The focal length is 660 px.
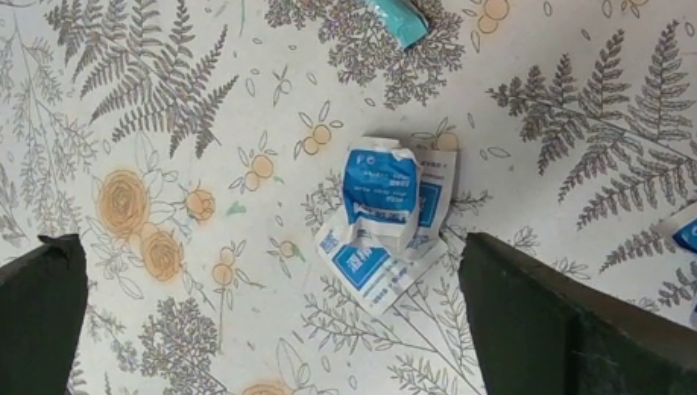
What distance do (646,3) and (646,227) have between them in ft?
0.275

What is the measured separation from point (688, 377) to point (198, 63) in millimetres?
310

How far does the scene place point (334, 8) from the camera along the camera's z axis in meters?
0.311

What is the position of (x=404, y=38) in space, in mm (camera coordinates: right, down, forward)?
(24, -69, 288)

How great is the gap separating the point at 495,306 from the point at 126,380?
0.985ft

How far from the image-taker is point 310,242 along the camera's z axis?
1.047 ft

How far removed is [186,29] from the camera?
0.349m

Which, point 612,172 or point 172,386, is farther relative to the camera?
point 172,386

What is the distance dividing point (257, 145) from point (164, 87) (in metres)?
0.070

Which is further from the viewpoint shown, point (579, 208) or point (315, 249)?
point (315, 249)

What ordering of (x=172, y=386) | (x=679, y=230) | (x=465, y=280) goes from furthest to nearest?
(x=172, y=386), (x=679, y=230), (x=465, y=280)

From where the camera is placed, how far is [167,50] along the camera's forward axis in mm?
355

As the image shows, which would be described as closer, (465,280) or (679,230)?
(465,280)

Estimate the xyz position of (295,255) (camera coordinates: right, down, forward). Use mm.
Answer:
(-27, 28, 323)

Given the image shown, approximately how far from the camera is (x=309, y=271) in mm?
320

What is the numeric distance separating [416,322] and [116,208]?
188mm

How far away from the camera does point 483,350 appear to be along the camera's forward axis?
0.456ft

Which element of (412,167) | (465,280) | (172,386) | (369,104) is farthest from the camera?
(172,386)

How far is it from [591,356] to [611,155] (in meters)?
0.187

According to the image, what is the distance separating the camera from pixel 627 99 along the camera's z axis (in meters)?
0.260

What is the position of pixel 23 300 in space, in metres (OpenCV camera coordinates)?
(-0.056, 0.018, 0.108)

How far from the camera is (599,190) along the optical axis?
0.265 meters

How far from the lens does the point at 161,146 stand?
1.172ft
